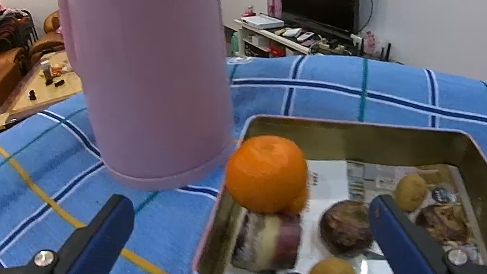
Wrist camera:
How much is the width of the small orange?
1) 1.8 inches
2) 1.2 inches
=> 1) 1.8 inches
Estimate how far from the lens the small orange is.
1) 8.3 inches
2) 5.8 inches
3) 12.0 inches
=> 2) 5.8 inches
